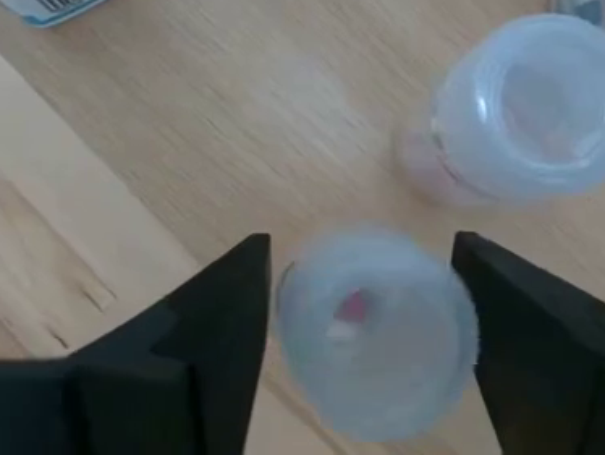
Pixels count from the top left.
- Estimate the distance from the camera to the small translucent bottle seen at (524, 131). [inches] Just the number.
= 3.9
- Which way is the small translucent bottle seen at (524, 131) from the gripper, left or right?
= right
